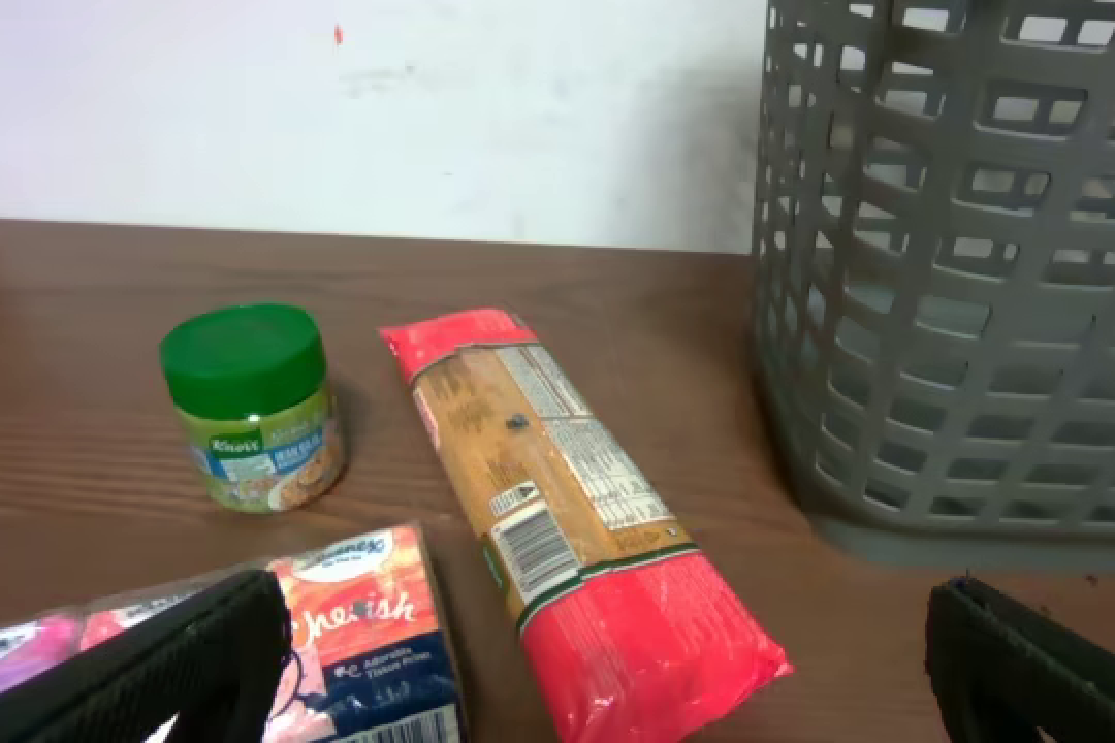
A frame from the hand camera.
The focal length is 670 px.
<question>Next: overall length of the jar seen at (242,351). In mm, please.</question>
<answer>98</answer>
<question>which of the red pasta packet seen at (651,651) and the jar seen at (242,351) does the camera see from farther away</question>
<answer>jar</answer>
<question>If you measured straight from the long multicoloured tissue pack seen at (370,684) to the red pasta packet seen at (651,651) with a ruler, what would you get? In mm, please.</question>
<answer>95</answer>
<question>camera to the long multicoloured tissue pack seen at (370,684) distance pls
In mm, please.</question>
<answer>201</answer>
